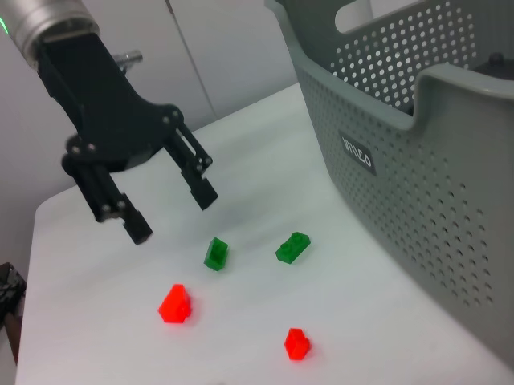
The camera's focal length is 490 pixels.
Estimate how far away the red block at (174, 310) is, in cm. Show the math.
Physical size ≈ 3.1 cm
Edges: (167, 322), (186, 292)
Size in the image = sqrt((186 - 167)^2 + (322 - 292)^2) = 36 px
Depth = focal length * physical size / size in the image = 490 * 3.1 / 36 = 42.2 cm
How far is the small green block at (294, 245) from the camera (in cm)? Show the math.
Physical size ≈ 3.4 cm
Edges: (280, 260), (305, 235)
Size in the image = sqrt((305 - 280)^2 + (260 - 235)^2) = 35 px
Depth = focal length * physical size / size in the image = 490 * 3.4 / 35 = 47.6 cm
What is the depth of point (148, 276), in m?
0.50
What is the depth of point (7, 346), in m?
0.85
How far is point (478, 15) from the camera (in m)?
0.51
